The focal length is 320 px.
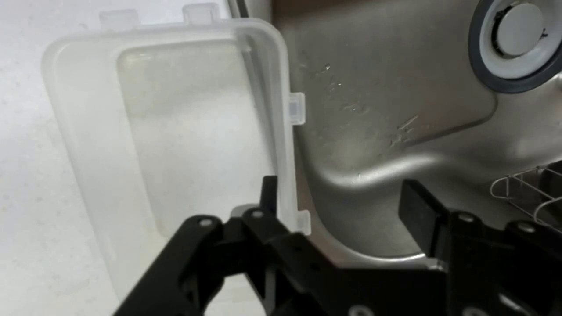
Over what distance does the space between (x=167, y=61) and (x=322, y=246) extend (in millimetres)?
234

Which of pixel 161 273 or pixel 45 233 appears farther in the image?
pixel 45 233

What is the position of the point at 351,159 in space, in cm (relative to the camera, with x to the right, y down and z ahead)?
(10.3, -0.1, 49.0)

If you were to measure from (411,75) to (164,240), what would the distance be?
393mm

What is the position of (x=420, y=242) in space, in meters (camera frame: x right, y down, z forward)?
(0.062, 0.038, 0.145)

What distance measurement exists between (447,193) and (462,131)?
0.105 metres

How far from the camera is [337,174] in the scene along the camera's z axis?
1.613 ft

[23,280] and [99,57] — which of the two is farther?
[23,280]

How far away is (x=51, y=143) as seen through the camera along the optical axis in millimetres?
250

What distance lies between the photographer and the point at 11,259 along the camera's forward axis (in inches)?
10.75

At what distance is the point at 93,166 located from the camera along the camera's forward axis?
0.820 ft

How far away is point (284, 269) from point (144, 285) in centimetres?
3.7

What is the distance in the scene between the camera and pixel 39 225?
269 millimetres

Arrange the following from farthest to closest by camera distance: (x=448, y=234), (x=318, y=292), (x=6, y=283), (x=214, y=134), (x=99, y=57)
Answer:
(x=6, y=283) > (x=214, y=134) > (x=99, y=57) > (x=448, y=234) > (x=318, y=292)

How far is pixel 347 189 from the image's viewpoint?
48.8 cm

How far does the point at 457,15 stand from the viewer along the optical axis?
17.56 inches

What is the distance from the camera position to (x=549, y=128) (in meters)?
0.536

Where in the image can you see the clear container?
[193,127]
